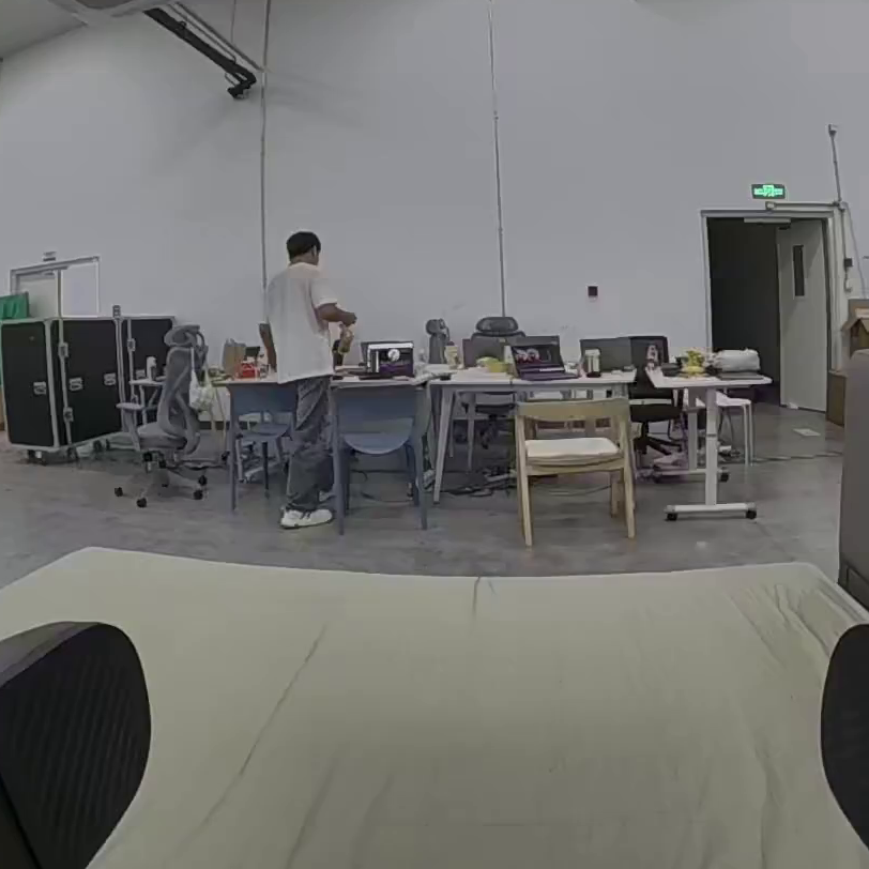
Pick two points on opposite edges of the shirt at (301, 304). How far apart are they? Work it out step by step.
Physical size ≈ 68.1 cm
Endpoints: (301, 262), (301, 379)
Size in the image = 379 - 262 = 117 px
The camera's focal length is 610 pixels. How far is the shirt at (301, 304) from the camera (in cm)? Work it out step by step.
Distance from the camera = focal length × physical size / size in the image = 610 × 68.1 / 117 = 355.1 cm
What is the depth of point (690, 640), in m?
1.006
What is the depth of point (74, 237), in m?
6.495
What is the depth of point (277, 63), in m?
6.140
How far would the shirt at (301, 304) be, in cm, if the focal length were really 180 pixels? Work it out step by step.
Distance from the camera = focal length × physical size / size in the image = 180 × 68.1 / 117 = 104.8 cm
